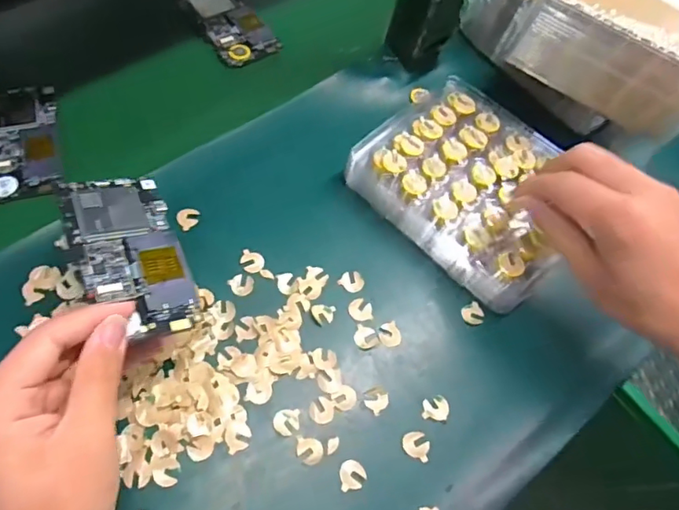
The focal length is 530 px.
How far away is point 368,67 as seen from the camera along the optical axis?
0.529 metres

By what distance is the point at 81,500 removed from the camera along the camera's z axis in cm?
23.6

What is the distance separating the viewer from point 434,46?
0.507m

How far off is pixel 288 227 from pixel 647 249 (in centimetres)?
24.3

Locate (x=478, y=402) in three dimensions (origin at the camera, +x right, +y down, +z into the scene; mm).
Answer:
(98, 107, 401)

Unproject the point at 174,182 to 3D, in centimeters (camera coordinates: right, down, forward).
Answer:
(-13.8, -6.0, 42.4)

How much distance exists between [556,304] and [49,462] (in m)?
0.374

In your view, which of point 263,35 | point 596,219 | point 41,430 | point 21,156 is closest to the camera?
point 41,430

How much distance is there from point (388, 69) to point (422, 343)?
278mm

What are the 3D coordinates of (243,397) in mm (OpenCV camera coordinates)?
(-68, 100, 365)

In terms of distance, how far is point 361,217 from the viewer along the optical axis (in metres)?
0.453

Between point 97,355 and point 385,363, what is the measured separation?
0.701ft

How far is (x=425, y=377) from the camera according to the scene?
0.403 m

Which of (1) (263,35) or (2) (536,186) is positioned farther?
(1) (263,35)

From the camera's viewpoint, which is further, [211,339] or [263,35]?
[263,35]

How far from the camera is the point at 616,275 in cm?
34.8

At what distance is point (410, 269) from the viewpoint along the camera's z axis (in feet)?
1.457

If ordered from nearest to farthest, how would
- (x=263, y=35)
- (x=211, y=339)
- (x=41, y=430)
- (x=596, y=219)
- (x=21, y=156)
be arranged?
(x=41, y=430)
(x=596, y=219)
(x=211, y=339)
(x=21, y=156)
(x=263, y=35)

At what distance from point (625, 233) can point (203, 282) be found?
0.920 feet

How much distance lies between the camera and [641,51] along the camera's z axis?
0.397 meters

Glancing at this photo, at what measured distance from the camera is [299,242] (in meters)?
0.431

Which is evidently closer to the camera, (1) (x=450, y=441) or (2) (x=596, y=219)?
(2) (x=596, y=219)

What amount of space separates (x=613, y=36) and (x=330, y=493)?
1.227ft
